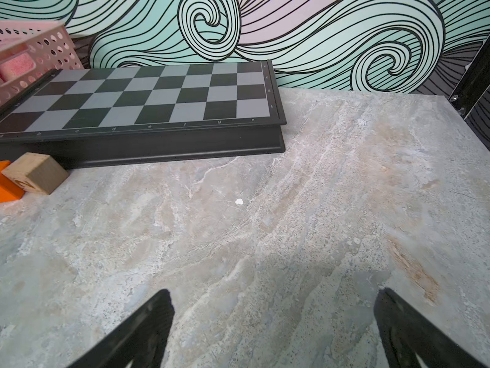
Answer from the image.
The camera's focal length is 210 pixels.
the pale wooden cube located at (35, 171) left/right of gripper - Left
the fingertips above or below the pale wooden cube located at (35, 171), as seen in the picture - Below
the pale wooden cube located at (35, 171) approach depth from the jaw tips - 13.0 cm
